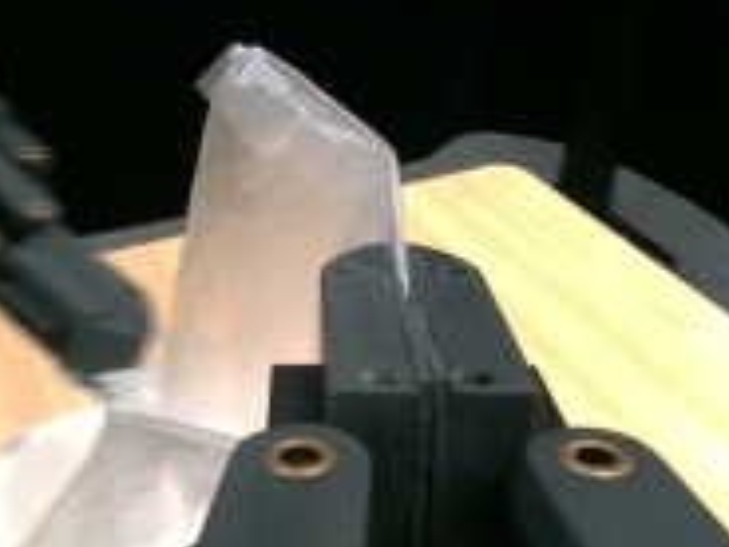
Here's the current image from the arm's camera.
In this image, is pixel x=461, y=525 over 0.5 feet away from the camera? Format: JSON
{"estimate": false}
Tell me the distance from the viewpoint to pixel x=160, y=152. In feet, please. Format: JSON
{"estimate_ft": 4}
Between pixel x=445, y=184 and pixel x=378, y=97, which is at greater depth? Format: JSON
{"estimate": "pixel x=378, y=97"}
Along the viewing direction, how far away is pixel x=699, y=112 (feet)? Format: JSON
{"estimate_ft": 5}
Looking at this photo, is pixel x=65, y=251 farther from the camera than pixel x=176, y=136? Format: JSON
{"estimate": false}
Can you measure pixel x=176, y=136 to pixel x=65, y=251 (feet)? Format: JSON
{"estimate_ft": 4}
